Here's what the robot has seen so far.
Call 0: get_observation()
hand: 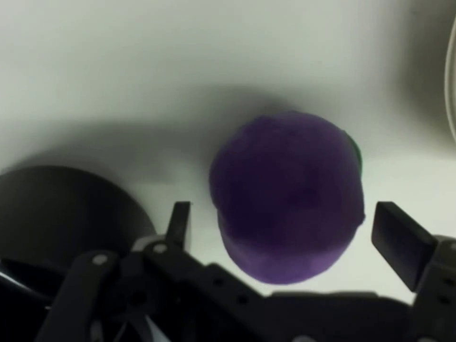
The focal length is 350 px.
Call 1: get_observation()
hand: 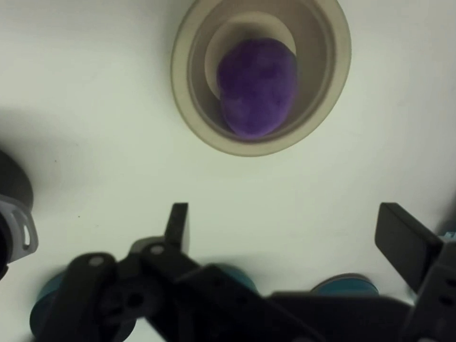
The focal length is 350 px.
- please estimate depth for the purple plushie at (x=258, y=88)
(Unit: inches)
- It's about 10.6 in away.
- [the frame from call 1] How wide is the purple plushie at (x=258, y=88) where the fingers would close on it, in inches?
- The purple plushie at (x=258, y=88): about 2.5 in.
